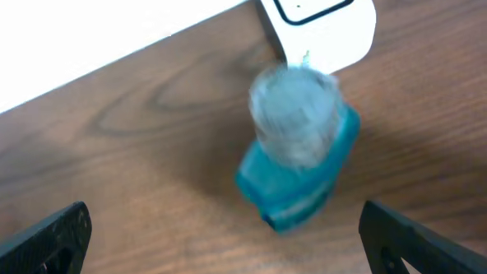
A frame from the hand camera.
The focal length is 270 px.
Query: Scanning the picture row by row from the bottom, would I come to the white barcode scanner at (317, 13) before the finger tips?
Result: no
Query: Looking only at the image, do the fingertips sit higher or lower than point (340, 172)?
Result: lower
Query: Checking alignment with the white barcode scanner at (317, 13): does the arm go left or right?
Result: right
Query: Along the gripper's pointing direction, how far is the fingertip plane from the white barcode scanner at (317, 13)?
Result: 18.9 cm
